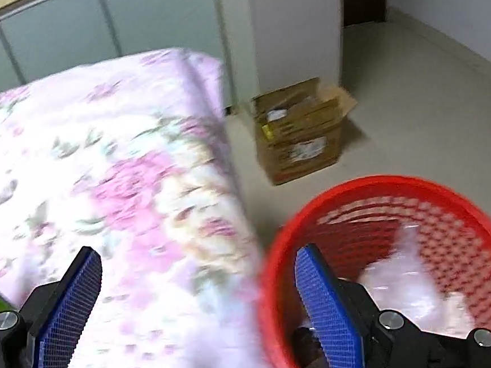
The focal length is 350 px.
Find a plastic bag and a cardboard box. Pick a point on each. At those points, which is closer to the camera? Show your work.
Plastic bag: at (398, 282), depth ~ 23.6 cm
Cardboard box: at (297, 119), depth ~ 100.9 cm
Compare the depths: 23.6 < 100.9
Closer: plastic bag
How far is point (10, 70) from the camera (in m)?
1.056
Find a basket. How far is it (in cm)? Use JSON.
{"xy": [354, 221], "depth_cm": 27.7}
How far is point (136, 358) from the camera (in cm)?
17.9
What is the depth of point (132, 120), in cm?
35.4
